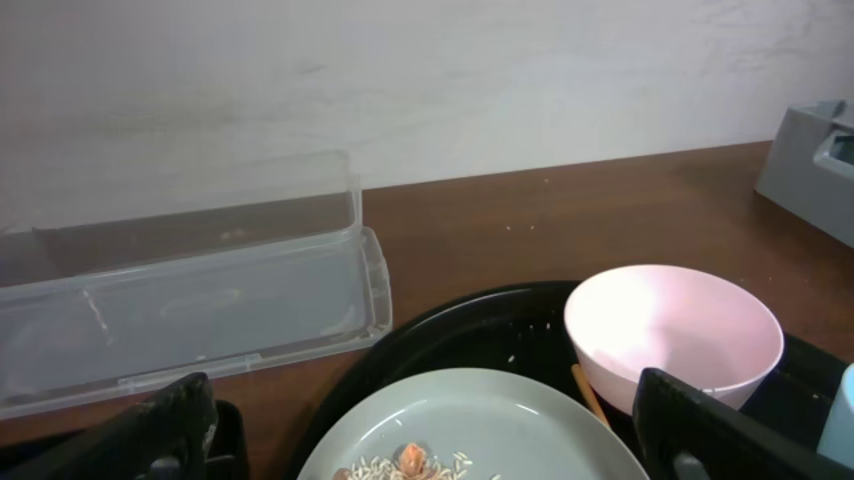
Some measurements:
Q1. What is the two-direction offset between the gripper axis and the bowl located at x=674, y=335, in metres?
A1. right: 0.182 m, then down: 0.130 m

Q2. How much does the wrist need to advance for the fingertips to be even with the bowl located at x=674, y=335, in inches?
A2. approximately 7.3 in

